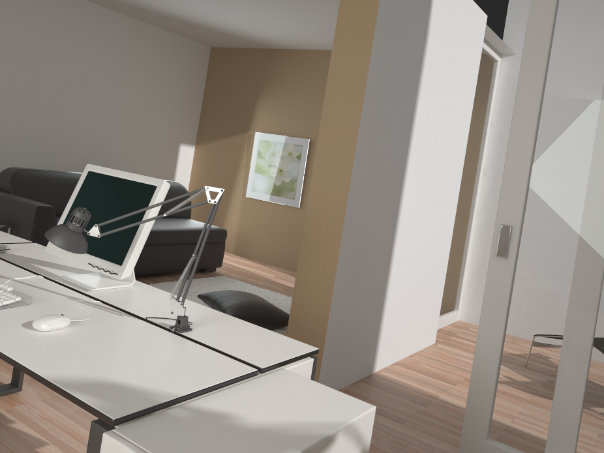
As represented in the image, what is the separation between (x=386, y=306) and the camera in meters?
3.83

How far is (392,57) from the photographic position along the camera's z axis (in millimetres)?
3255

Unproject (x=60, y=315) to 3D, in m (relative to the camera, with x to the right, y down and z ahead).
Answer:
(-0.69, 0.25, 1.68)

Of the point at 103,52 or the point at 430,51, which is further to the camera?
the point at 103,52

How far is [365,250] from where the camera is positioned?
3424 mm

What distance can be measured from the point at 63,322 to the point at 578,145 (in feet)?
7.40

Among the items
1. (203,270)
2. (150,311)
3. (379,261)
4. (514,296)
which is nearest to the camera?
(150,311)

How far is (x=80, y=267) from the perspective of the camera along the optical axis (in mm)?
2405

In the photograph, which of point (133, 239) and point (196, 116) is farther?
point (196, 116)

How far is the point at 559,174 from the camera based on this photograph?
8.73 feet

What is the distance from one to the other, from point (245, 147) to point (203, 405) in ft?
19.7

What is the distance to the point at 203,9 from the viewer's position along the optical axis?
216 inches

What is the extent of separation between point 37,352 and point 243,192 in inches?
228

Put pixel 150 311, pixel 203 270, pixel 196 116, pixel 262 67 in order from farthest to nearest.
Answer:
1. pixel 196 116
2. pixel 262 67
3. pixel 203 270
4. pixel 150 311

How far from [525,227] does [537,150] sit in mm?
366

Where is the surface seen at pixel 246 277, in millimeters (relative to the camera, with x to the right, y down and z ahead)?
(-583, 524, 6083)

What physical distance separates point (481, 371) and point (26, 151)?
4.85m

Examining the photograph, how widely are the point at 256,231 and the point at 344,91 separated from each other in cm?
413

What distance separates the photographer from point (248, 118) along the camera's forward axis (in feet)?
23.5

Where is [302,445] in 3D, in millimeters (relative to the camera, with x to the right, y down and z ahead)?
(2, 460, 1275)

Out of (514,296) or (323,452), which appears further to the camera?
(514,296)

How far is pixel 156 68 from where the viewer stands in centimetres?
685

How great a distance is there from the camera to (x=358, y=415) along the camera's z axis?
1473 millimetres
